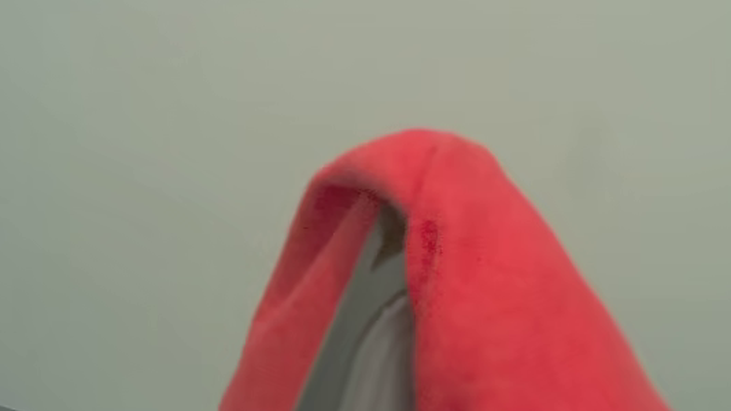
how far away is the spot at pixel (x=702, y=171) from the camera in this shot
around 56.1cm
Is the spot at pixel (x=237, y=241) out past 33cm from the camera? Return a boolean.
true
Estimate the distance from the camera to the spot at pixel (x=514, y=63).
around 56.0cm
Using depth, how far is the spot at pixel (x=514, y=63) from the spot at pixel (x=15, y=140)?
around 49.0cm
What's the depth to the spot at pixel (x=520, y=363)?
around 6.9cm
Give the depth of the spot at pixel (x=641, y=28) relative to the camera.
around 52.9cm
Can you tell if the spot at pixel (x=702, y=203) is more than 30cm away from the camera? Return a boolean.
true
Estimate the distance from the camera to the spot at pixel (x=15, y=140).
around 68.4cm
